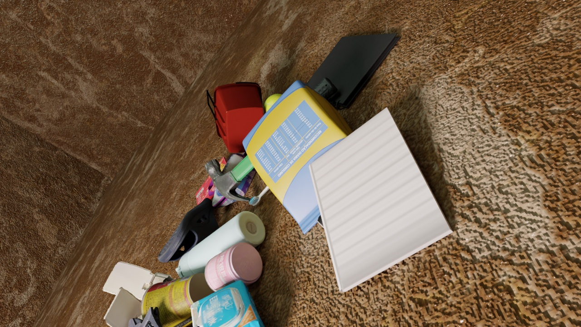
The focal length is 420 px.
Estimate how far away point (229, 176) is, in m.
0.954
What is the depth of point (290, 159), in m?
0.624
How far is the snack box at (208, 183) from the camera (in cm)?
111.1
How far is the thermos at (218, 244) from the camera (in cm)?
77.4
